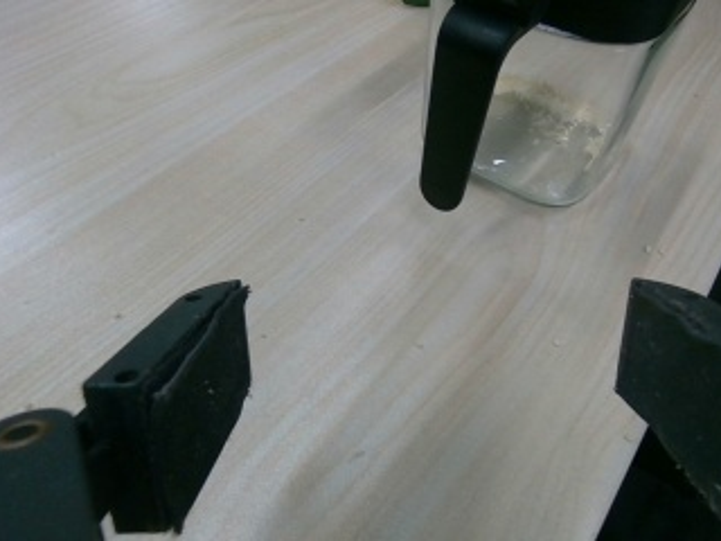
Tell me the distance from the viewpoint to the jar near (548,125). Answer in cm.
20.4 centimeters
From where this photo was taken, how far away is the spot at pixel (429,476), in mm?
127 millimeters
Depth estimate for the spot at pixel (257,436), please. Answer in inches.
5.4 inches
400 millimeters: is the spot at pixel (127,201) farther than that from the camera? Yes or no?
no
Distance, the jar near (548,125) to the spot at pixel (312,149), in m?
0.101 meters
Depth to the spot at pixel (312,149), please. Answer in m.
0.207 meters
